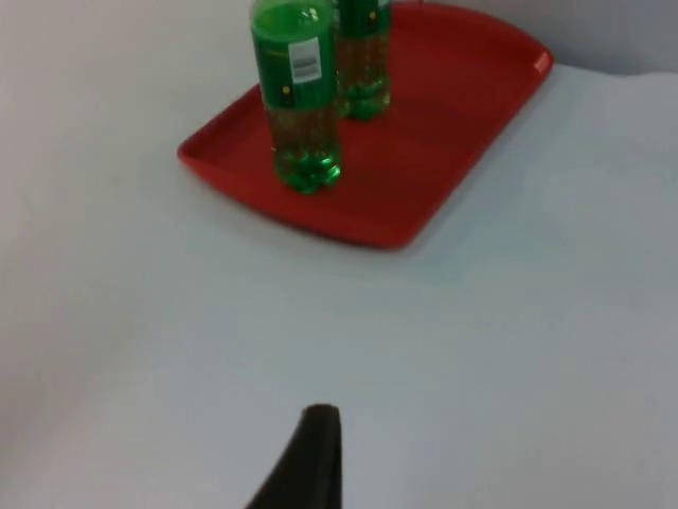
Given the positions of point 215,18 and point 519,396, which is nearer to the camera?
point 519,396

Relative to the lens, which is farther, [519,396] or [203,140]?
[203,140]

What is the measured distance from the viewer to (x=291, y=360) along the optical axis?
47.1 cm

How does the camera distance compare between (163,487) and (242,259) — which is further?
(242,259)

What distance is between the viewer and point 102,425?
1.465ft

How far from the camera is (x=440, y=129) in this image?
63.9 centimetres

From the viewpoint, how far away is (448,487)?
40.1 cm

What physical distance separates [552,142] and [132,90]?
45.3cm

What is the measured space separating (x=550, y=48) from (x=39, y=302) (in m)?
0.588

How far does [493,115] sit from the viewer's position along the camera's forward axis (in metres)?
0.649

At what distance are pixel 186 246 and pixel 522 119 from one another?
351mm

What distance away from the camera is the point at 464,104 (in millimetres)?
663

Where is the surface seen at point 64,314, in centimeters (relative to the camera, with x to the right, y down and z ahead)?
(-21.7, 3.3, 51.6)

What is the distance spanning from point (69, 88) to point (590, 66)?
0.584 m

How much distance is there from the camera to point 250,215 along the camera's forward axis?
0.577 metres

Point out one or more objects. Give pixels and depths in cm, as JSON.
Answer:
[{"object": "tray", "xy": [456, 128], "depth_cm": 63.7}]

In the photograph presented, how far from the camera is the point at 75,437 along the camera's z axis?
0.442 metres

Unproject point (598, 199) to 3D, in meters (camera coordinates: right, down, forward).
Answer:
(0.224, -0.063, 0.561)
